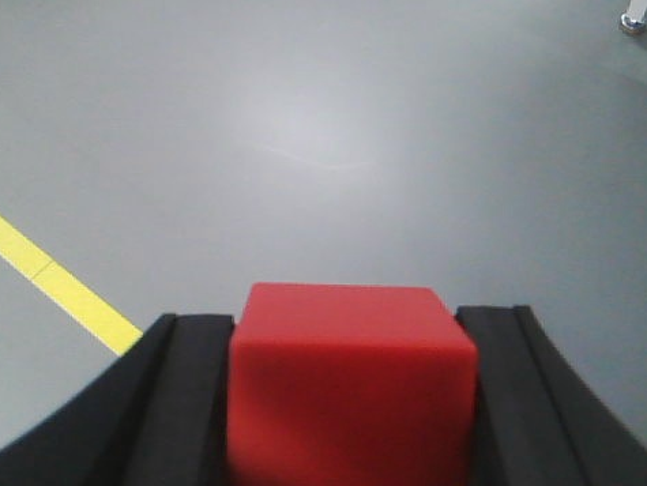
Q: Which of the two, the spot at x=504, y=110 or the red cube at x=349, y=433, is further from the camera? Reply in plain English.
A: The more distant is the spot at x=504, y=110.
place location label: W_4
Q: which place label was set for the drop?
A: W_4
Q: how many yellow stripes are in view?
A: There is one yellow stripe.
Q: How far away does the spot at x=18, y=91 sit from the point where this was shot, in metres? Reply in plain English.
A: Its depth is about 1.48 m.
Q: Which is closest to the camera between the spot at x=82, y=327 and the spot at x=138, y=66? Reply in plain English.
A: The spot at x=82, y=327 is nearer the lens.
Q: What's the depth of the spot at x=631, y=440 in this frame, in metres? Reply in plain English.
A: Close to 0.09 m.
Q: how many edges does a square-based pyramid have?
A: 8 edges
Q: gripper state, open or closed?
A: closed on a red block
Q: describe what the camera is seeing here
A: A red block sits between two dark gripper fingers above a smooth grey surface with a yellow line on the left and a bit of shiny metal in the top right corner.
